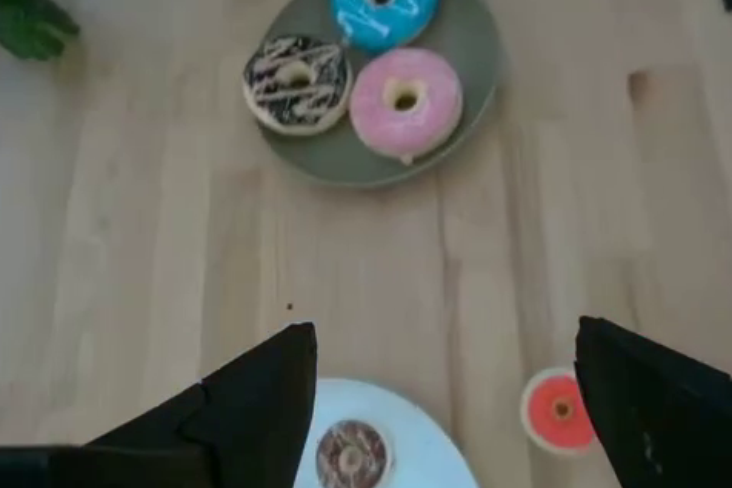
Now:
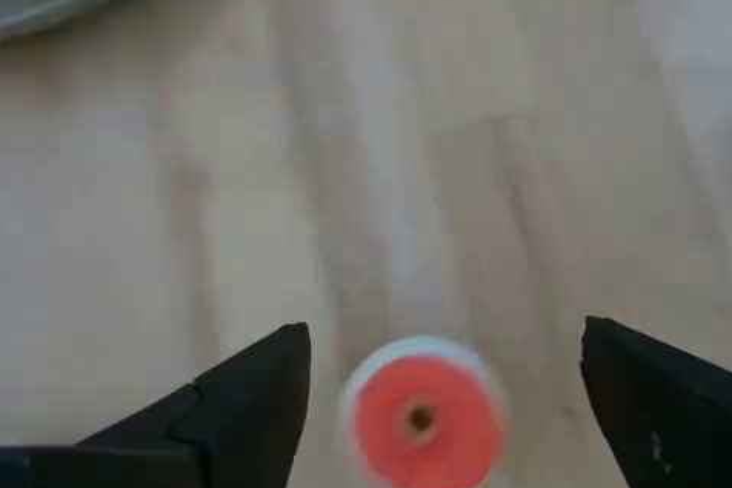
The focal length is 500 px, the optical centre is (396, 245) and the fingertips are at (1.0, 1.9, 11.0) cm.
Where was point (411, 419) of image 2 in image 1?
[556, 408]
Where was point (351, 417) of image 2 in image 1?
[526, 401]
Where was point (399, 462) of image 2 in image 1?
[547, 427]
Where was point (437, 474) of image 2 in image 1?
[566, 437]
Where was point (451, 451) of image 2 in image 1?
[574, 427]
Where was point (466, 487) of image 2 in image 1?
[580, 445]
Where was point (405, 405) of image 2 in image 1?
[553, 400]
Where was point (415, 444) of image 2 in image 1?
[557, 420]
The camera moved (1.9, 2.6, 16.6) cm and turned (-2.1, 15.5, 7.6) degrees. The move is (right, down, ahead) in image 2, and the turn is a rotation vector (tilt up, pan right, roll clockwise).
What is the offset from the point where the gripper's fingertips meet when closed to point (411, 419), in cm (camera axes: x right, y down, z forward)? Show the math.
Match in image 1: (556, 408)
Lens distortion: small
With the camera's turn undone = (556, 408) rotated by (2.1, -15.5, -7.6) degrees = (433, 368)
Shift in y = 368 - 419 = -51 px
Pixels from centre = 368 - 245 = 123 px
Depth = (focal length * move down - pixels from centre * move ahead) / shift = (500 * 2.6 - 123 * 16.6) / (-51) = (1300 - 2041.8) / (-51) = -741.8 / (-51) = 14.5 cm
Right of the camera = (x - centre x) * depth / focal length = (411 - 396) * 14.5 / 500 = 0.4 cm
Down from the camera = (y - centre y) * depth / focal length = (419 - 245) * 14.5 / 500 = 5.0 cm
From the fingertips = (right, down, depth) - fingertips = (0.4, 5.0, 14.5) - (1.0, 1.9, 11.0) = (-0.6, 3.1, 3.5) cm
Between the fingers? no
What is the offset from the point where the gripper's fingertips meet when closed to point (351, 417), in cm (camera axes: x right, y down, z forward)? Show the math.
Match in image 1: (526, 401)
Lens distortion: small
With the camera's turn undone = (526, 401) rotated by (2.1, -15.5, -7.6) degrees = (405, 367)
Shift in x = 405 - 351 = 54 px
Pixels from centre = 405 - 396 = 9 px
Depth = (focal length * move right - pixels from centre * move ahead) / shift = (500 * 1.9 - 9 * 16.6) / 54 = (950 - 149.4) / 54 = 800.6 / 54 = 14.8 cm
Right of the camera = (x - centre x) * depth / focal length = (351 - 396) * 14.8 / 500 = -1.3 cm
Down from the camera = (y - centre y) * depth / focal length = (417 - 245) * 14.8 / 500 = 5.1 cm
From the fingertips = (right, down, depth) - fingertips = (-1.3, 5.1, 14.8) - (1.0, 1.9, 11.0) = (-2.3, 3.2, 3.8) cm
Between the fingers? no
